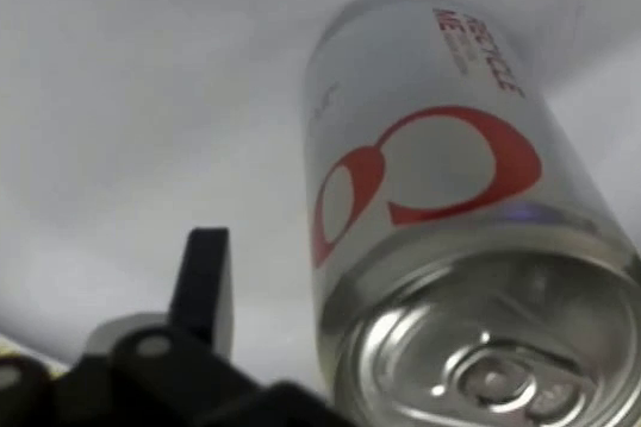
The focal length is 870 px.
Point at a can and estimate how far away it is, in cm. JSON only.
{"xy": [491, 325], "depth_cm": 14.0}
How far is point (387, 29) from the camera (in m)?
0.20
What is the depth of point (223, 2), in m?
0.22
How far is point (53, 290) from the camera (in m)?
0.26
